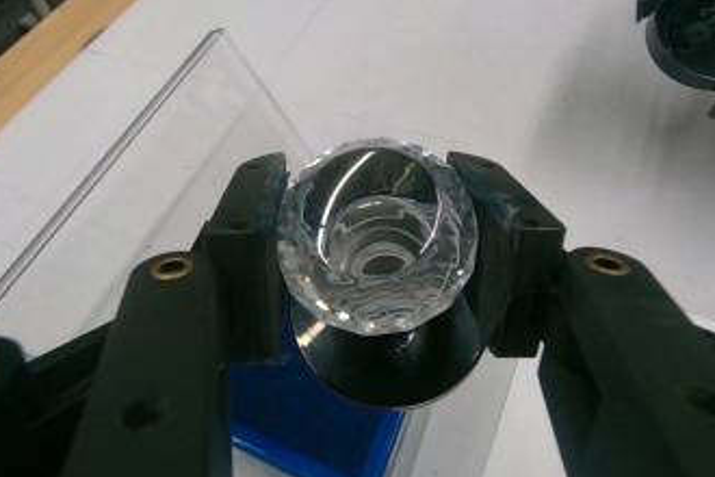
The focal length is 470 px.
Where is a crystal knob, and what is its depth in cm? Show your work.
Pixel: (375, 213)
Edge pixels: (377, 139), (377, 334)
Size in the image = 334 - 139 = 195 px
Physical size ≈ 4.2 cm
Distance from the camera = focal length · physical size / size in the image = 470 · 4.2 / 195 = 10.1 cm
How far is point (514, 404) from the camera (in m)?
0.188
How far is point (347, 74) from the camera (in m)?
0.299
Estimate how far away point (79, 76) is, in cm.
32.9
